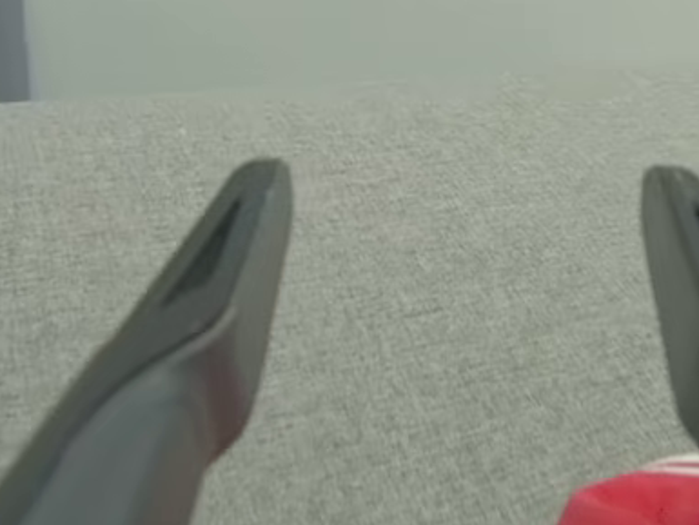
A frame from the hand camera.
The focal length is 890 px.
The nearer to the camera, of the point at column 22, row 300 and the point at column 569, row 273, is the point at column 22, row 300.
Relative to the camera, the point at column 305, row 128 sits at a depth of 28 cm.
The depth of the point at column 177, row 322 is 8 cm.
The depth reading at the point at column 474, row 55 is 72 cm.
